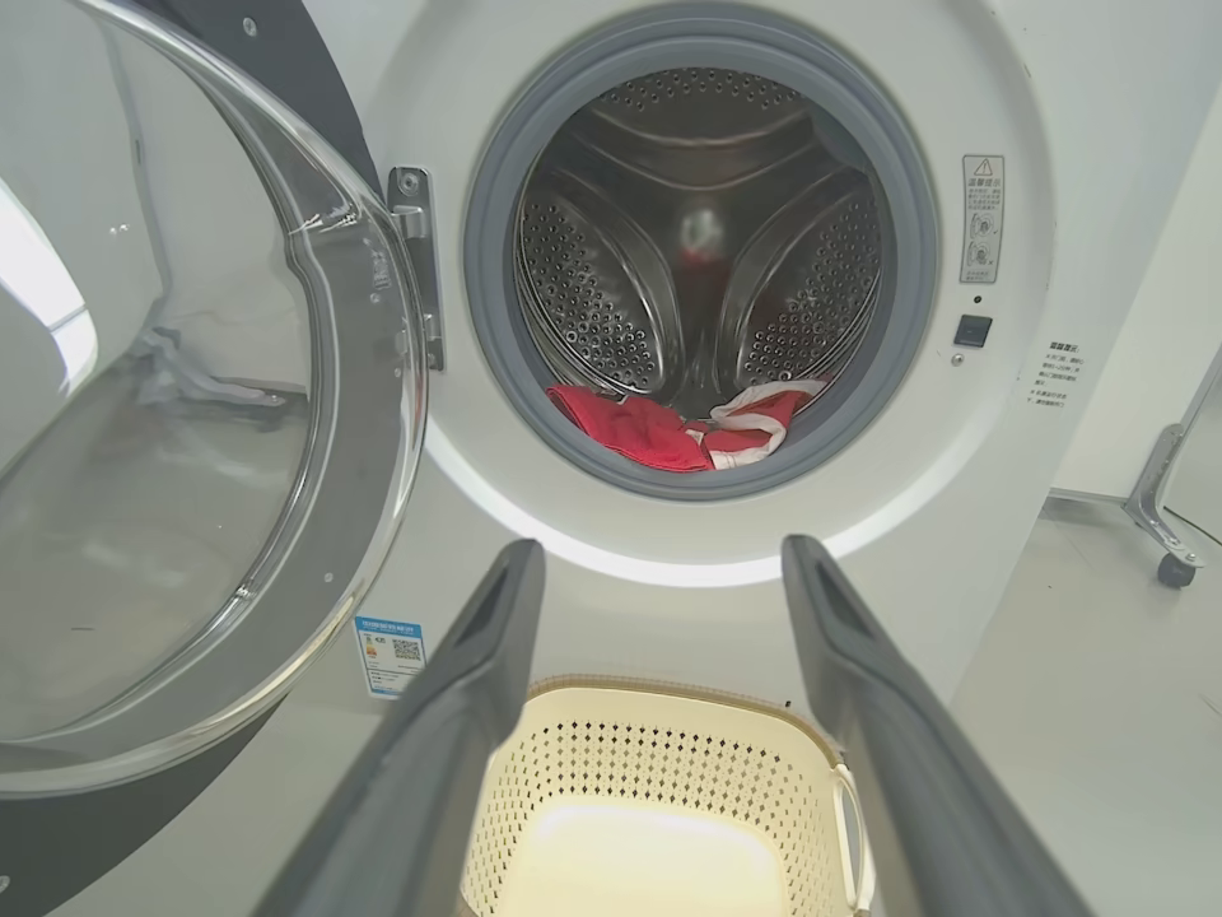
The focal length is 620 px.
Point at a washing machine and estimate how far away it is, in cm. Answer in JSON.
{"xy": [224, 322], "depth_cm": 26.1}
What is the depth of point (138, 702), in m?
0.22
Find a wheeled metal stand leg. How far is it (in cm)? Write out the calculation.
Position in the image: (1180, 562)
Endpoints: (1151, 453), (1171, 586)
Size in pixels = √((1171 - 1151)² + (586 - 453)²) = 134 px
Physical size ≈ 22.2 cm
Depth = focal length · physical size / size in pixels = 620 · 22.2 / 134 = 102.7 cm
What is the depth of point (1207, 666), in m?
0.79
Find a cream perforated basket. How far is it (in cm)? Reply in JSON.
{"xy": [666, 791], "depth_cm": 52.2}
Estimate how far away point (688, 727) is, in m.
0.50
